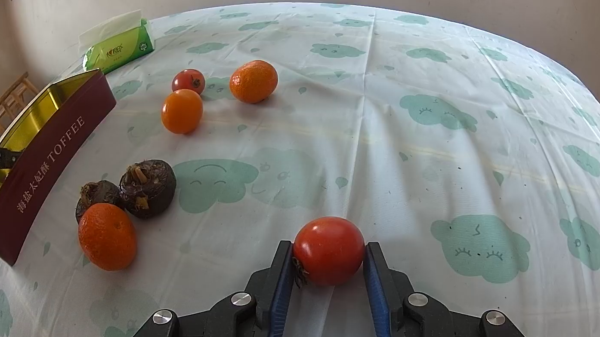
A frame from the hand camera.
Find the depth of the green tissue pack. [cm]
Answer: 28.3
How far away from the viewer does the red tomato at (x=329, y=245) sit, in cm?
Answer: 10.6
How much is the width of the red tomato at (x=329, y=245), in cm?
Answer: 2.9
